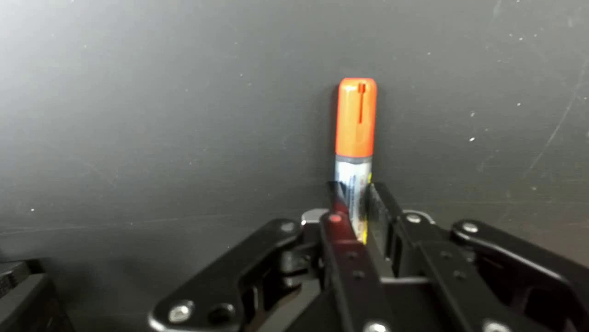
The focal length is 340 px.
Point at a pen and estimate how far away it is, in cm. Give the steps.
Pixel: (355, 120)
Edge pixels: (335, 158), (372, 161)
Apparent size = √((372 - 335)² + (161 - 158)²) = 37 px
Real size ≈ 1.9 cm
Depth = focal length × real size / apparent size = 340 × 1.9 / 37 = 17.5 cm
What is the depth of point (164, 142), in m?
0.175
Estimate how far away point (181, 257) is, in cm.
19.4
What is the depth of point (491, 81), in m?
0.172
